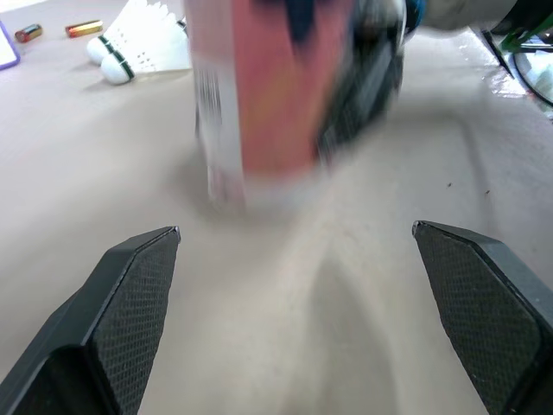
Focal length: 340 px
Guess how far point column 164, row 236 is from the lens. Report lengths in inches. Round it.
4 inches or so.
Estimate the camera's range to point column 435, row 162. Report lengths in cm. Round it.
That's 19 centimetres.
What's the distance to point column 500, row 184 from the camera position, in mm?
Roughly 173 millimetres.
